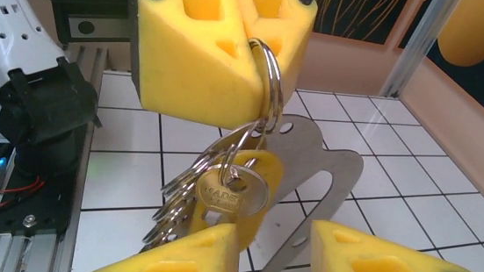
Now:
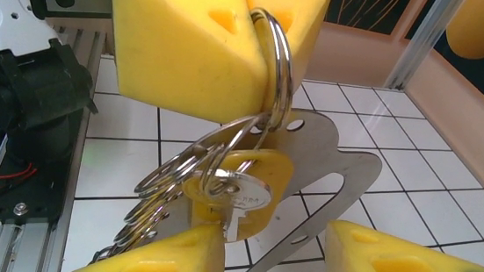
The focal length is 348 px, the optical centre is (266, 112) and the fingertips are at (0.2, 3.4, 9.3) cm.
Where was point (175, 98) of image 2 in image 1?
[190, 110]
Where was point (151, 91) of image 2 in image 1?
[171, 105]
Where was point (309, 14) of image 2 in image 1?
[295, 40]
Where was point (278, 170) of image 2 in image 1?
[272, 170]
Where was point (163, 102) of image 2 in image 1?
[181, 113]
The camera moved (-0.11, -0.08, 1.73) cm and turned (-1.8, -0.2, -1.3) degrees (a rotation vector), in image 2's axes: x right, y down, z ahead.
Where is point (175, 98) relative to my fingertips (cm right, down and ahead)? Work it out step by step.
In image 1: (190, 110)
Lens distortion: too large to triangulate
Depth by eye ≈ 7.5 cm
Right of the camera = (x - centre x) · depth / focal length = (175 - 266) · 7.5 / 348 = -2.0 cm
Down from the camera = (y - centre y) · depth / focal length = (98 - 112) · 7.5 / 348 = -0.3 cm
From the fingertips = (right, down, depth) - fingertips = (-2.0, -0.3, 7.5) - (0.2, 3.4, 9.3) = (-2.2, -3.7, -1.8) cm
Between the fingers? no
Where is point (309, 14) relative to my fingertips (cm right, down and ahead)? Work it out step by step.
In image 1: (295, 40)
Lens distortion: small
Without the rotation = (295, 40) rotated by (1.8, 0.2, 1.3) degrees = (298, 29)
Parallax in y = 29 - 14 = 15 px
Pixels from centre = 29 - 112 = -83 px
Depth = (focal length · move down - pixels from centre · move ahead) / parallax = (348 · (-0.08) - (-83) · 1.73) / 15 = (-27.84 - (-143.59)) / 15 = 115.75 / 15 = 7.7 cm
Right of the camera = (x - centre x) · depth / focal length = (309 - 266) · 7.7 / 348 = 1.0 cm
Down from the camera = (y - centre y) · depth / focal length = (14 - 112) · 7.7 / 348 = -2.2 cm
From the fingertips = (right, down, depth) - fingertips = (1.0, -2.2, 7.7) - (0.2, 3.4, 9.3) = (0.8, -5.6, -1.6) cm
Between the fingers? no
